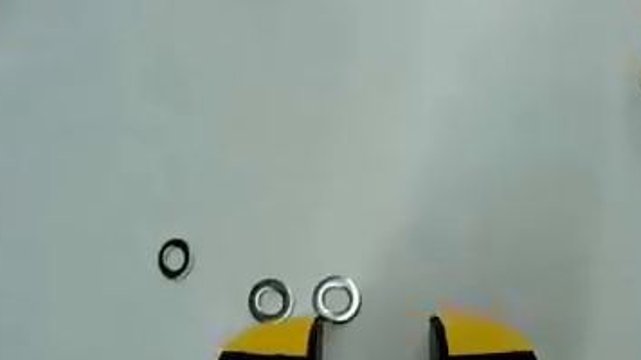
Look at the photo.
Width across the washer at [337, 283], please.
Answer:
20 mm
